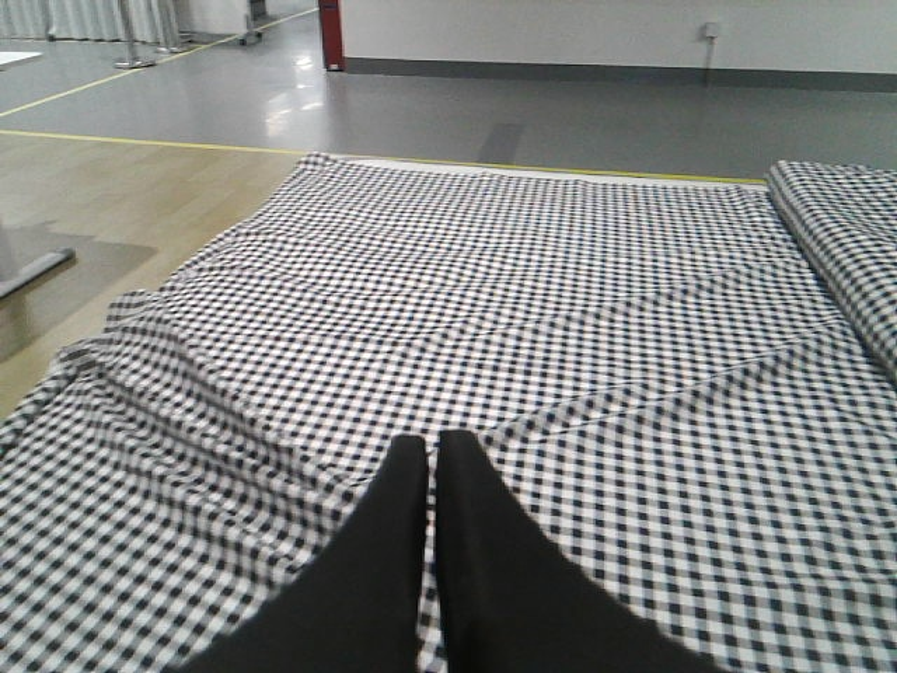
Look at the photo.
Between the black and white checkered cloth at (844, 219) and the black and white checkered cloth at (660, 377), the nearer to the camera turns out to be the black and white checkered cloth at (660, 377).
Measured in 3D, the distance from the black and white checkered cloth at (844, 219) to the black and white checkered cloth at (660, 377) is 52 cm.
